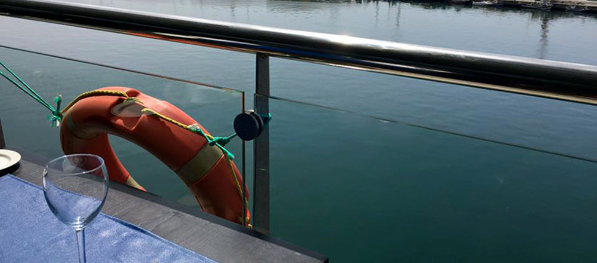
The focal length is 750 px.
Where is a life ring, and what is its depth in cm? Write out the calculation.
Pixel: (157, 142)
Edge pixels: (73, 103), (246, 194)
Apparent span = sqrt((246 - 73)^2 + (194 - 103)^2) = 195 px
Actual span: about 65.6 cm
Depth = focal length * actual span / apparent span = 750 * 65.6 / 195 = 252.3 cm
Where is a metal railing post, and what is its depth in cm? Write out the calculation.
Pixel: (260, 149)
Edge pixels: (262, 54), (262, 232)
Apparent span = 232 - 54 = 178 px
Actual span: about 52.3 cm
Depth = focal length * actual span / apparent span = 750 * 52.3 / 178 = 220.4 cm
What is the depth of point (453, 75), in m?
1.83
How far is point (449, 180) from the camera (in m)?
2.37
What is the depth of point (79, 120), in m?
2.67
